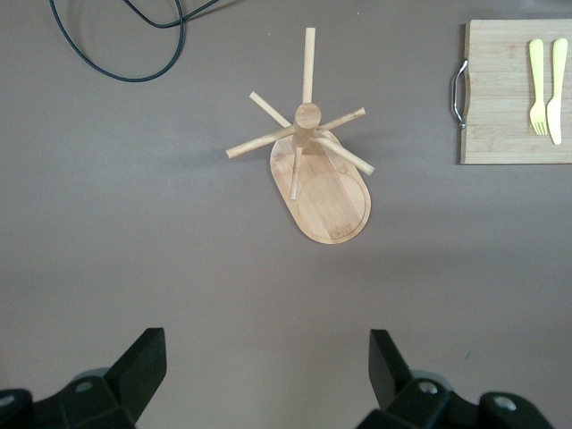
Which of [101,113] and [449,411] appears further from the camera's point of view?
[101,113]

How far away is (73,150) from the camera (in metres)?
0.60

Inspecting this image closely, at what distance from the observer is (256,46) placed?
0.59 meters

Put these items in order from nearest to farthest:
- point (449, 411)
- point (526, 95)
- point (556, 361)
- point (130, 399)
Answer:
point (449, 411), point (130, 399), point (526, 95), point (556, 361)

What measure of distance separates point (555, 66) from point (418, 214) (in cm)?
33.0

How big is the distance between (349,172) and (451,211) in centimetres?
20.0

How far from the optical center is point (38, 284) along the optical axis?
0.63 metres

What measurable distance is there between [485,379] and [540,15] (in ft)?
2.16

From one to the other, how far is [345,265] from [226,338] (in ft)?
0.85

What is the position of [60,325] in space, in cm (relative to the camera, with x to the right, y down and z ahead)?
(-42.3, 19.9, 63.6)

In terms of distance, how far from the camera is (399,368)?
0.12 metres

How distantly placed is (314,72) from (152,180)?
34.1 cm

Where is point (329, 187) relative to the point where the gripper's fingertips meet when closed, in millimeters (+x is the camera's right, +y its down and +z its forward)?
(81, -116, 442)

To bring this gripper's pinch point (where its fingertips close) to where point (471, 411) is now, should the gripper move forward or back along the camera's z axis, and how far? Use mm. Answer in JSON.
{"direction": "back", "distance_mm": 63}

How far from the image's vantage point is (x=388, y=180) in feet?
2.02

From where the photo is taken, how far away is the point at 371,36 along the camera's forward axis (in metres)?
0.59

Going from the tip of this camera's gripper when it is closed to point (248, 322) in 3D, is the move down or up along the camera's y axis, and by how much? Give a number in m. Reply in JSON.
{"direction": "down", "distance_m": 0.130}

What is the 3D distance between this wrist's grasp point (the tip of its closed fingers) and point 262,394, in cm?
56.3

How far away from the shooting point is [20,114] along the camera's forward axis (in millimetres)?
597

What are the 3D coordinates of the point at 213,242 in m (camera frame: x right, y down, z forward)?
(-0.136, 0.044, 0.624)

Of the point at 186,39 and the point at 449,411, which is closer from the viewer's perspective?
the point at 449,411

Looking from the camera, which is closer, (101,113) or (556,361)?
(101,113)

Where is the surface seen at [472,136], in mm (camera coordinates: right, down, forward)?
(316, -141, 593)

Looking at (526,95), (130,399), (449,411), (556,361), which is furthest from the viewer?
(556,361)

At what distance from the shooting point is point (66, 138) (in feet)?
1.98

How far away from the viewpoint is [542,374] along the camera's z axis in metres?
0.66

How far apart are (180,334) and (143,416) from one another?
181 mm
